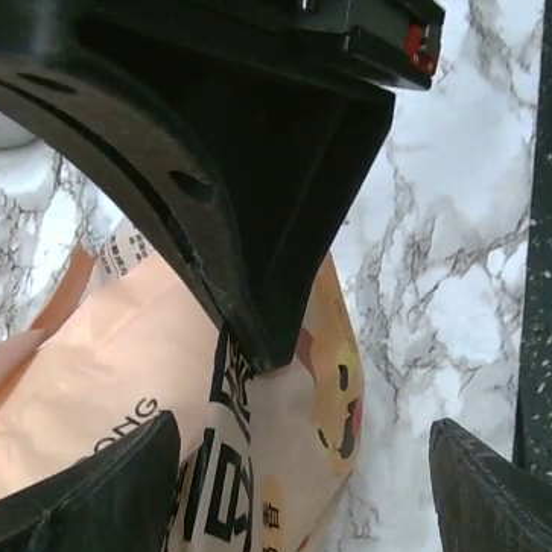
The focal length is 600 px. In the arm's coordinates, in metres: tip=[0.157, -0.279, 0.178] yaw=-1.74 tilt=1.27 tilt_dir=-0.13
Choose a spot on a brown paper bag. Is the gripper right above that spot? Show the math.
Brown paper bag: pixel (268, 440)
Going straight down, the gripper lands at: (331, 481)
Offset right in the picture ~ -0.013 m
Offset up in the picture ~ 0.006 m
Picture right, in the arm's axes = (cos(yaw), sin(yaw)) = (cos(-1.74), sin(-1.74)) = (-0.168, -0.986)
Picture up, in the arm's axes = (-sin(yaw), cos(yaw)) = (0.986, -0.168)
Move = offset right * picture right + offset up * picture up = -0.013 * (-0.168, -0.986) + 0.006 * (0.986, -0.168) = (0.008, 0.012) m
New position = tip + move = (0.157, -0.279) + (0.008, 0.012) = (0.165, -0.267) m
Length of the move = sqrt(0.008**2 + 0.012**2) = 0.014 m
Lined up (within 0.02 m)? 0.014 < 0.02, so yes
